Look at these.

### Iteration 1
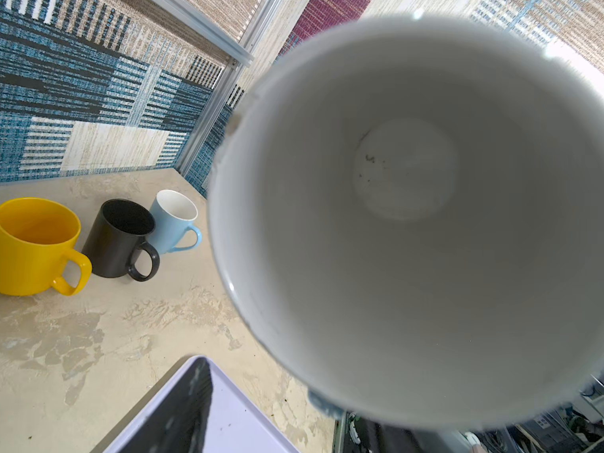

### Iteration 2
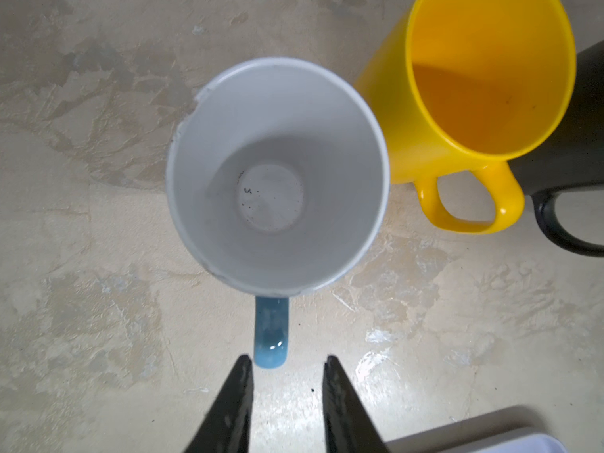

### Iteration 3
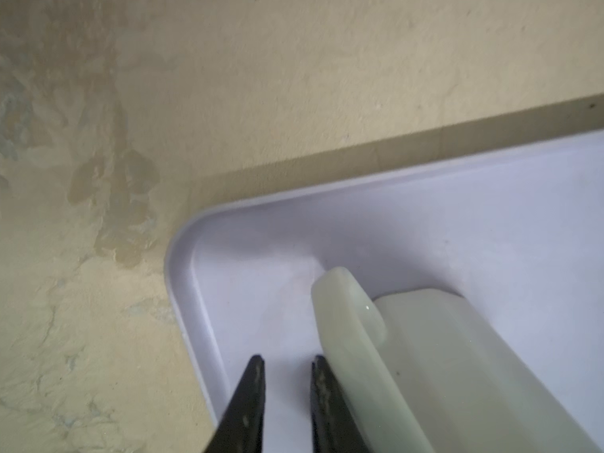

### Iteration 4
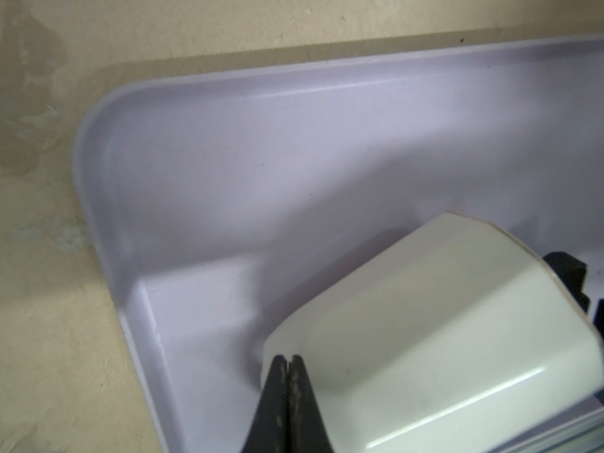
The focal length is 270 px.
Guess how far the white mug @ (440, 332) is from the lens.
10.4 cm

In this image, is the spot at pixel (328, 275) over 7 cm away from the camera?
Yes

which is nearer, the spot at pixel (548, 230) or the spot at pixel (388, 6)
The spot at pixel (388, 6)

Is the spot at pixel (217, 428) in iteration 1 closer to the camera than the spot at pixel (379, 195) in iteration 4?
No

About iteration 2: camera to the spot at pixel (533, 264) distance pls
23.2 cm

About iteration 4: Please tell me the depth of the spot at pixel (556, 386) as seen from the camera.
10.0 cm

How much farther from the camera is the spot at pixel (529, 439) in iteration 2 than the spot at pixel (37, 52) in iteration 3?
12.1 cm

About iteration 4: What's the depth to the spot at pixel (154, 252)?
12.6 cm

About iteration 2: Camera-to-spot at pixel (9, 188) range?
16.9 cm

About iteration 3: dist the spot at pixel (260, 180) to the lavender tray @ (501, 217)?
11.2 cm

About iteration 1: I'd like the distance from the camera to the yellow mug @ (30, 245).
29.4 cm

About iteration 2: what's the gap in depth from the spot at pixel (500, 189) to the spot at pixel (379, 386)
8.2 cm

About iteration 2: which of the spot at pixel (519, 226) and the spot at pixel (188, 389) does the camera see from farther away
The spot at pixel (519, 226)

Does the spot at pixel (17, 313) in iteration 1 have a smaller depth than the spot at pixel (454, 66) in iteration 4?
No

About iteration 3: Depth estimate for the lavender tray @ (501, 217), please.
12.5 cm

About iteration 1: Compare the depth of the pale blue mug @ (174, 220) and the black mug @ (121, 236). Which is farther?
The pale blue mug

